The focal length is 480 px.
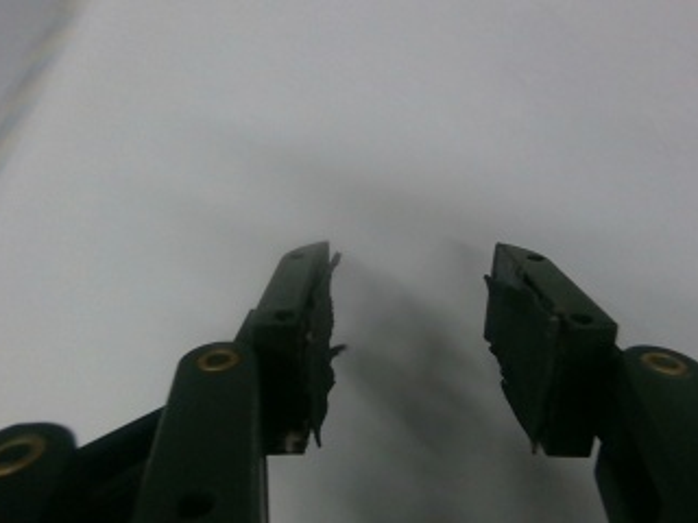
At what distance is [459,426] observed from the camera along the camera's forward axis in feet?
0.368

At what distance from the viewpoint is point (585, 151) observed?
0.144 meters

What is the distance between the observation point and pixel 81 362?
0.121 m

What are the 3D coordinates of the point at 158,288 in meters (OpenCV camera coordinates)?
(-0.051, 0.007, 0.129)

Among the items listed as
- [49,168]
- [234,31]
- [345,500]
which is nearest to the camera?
[345,500]

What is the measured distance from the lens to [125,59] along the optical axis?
168mm

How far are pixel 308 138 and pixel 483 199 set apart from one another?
0.187ft

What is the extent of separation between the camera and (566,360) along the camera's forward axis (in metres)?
0.070

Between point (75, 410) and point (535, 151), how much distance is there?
0.145 m

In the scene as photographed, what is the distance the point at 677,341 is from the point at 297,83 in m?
0.136

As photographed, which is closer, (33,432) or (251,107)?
(33,432)

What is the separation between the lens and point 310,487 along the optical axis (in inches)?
4.21

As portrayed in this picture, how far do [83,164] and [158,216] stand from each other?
0.033 metres

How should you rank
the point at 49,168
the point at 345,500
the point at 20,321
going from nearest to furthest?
the point at 345,500, the point at 20,321, the point at 49,168

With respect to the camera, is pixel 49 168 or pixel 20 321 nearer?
pixel 20 321

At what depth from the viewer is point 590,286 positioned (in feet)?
0.410

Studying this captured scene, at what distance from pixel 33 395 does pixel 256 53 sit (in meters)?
0.125

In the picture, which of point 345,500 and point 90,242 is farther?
point 90,242

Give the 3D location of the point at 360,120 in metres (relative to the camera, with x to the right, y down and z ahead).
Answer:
(0.004, -0.045, 0.152)

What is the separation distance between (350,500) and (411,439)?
0.019 metres

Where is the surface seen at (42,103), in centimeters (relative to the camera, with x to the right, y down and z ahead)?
(-10.2, -5.3, 16.0)

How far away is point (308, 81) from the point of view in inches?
6.30

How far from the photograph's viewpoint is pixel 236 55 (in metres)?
0.167
